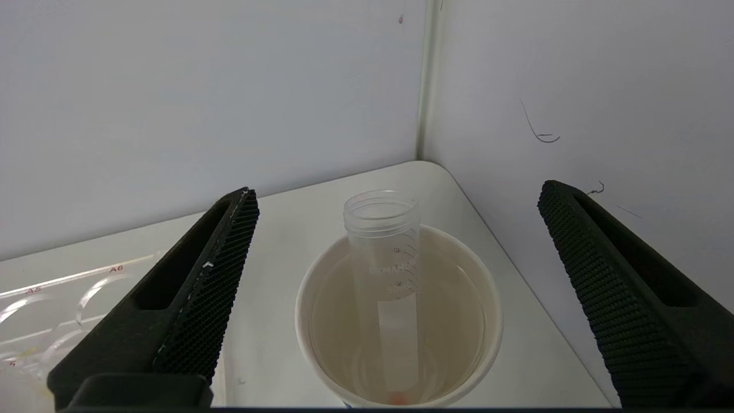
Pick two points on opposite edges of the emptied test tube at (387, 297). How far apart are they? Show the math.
Actual size ≈ 2.8 cm
Edge pixels: (357, 300), (420, 294)
Size in the image = √((420 - 357)² + (300 - 294)²) = 63 px
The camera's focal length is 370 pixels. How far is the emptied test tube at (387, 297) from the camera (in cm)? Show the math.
Depth = focal length × actual size / size in the image = 370 × 2.8 / 63 = 16.4 cm
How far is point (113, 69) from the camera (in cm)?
21.1
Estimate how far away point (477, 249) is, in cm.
26.8
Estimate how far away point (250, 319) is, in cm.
23.7
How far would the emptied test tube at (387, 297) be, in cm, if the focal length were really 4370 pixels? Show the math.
Depth = focal length × actual size / size in the image = 4370 × 2.8 / 63 = 194.2 cm
